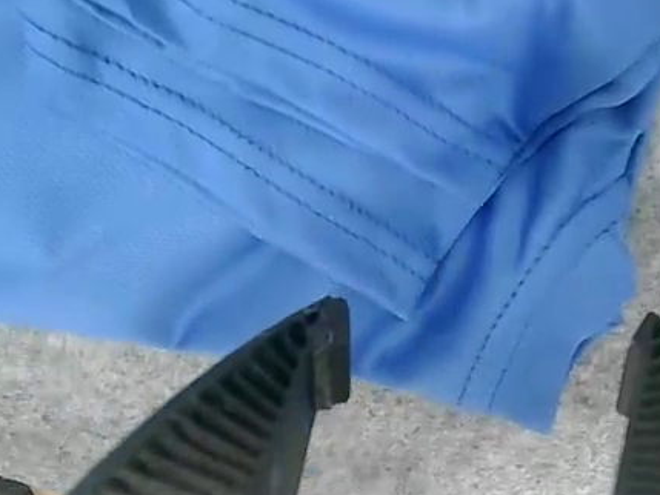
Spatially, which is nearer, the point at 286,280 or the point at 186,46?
the point at 186,46

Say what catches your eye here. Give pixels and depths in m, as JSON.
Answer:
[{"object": "shirt", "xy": [279, 68], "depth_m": 0.159}]

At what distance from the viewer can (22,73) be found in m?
0.172

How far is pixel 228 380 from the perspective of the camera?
4.13 inches

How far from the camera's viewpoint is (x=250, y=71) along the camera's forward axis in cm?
16.0

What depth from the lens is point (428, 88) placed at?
15.7cm

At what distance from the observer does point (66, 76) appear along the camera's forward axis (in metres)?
0.168

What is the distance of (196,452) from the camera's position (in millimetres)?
93

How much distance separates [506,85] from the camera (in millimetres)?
153

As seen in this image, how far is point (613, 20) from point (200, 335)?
13.2 cm

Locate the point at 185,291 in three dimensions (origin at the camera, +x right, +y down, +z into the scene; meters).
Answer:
(-0.038, 0.012, 0.192)

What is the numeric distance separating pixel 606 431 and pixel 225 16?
165 mm

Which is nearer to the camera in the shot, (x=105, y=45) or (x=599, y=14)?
(x=599, y=14)

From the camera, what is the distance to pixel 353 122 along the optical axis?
0.533ft

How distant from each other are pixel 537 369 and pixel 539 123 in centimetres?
7.3

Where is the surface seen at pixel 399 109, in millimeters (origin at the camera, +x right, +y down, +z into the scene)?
(16, -32, 160)

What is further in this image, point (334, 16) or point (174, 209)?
point (174, 209)

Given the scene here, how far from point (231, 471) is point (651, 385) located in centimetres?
6.2
